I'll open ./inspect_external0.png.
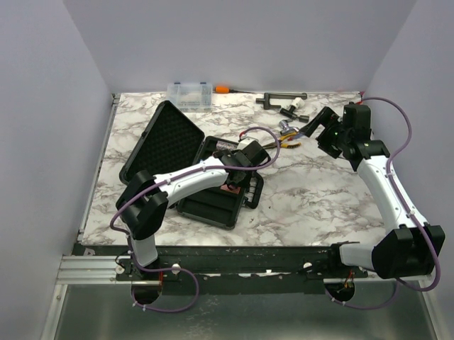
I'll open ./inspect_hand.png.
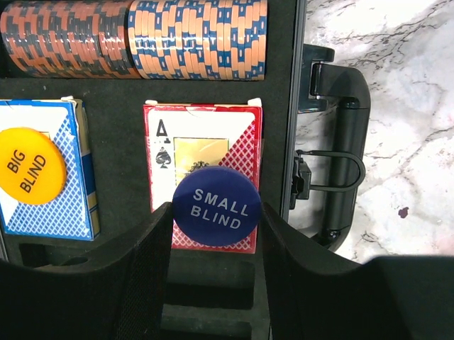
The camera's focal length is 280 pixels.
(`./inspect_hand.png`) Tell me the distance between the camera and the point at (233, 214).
149 millimetres
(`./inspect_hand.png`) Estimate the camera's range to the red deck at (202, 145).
156 millimetres
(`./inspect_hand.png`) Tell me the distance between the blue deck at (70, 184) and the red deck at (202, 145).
88 millimetres
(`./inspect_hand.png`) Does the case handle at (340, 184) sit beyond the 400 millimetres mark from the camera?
no
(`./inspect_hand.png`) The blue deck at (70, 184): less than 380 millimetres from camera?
yes
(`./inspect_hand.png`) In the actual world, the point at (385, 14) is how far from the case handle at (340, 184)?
117 millimetres
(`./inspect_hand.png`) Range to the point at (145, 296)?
91 millimetres
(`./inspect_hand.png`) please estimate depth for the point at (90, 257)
79 millimetres
